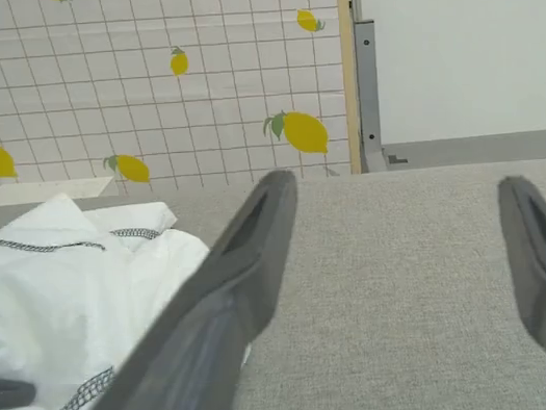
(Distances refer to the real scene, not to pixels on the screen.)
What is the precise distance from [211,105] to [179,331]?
0.926 metres

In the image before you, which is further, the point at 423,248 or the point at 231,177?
the point at 231,177

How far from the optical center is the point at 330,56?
900mm

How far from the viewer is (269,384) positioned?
11.07 inches

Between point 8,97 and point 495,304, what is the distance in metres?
0.971

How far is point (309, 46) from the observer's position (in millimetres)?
895

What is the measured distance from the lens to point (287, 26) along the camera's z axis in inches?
34.73

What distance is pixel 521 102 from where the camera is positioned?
43.15 inches

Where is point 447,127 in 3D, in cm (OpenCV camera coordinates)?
(40.6, -17.9, 114.7)

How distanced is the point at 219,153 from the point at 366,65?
36.0 centimetres

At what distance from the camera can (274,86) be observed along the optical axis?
944 mm

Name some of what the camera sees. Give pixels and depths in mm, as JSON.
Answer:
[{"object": "lemon-tile panel", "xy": [77, 39], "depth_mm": 939}]

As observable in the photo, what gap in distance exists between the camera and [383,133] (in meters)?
1.172

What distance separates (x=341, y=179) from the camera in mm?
495

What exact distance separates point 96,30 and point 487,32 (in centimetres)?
77.3

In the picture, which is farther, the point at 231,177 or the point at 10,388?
the point at 231,177

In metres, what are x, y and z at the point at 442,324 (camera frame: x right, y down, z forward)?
(0.097, 0.069, 0.292)

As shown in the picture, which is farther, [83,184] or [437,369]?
[83,184]
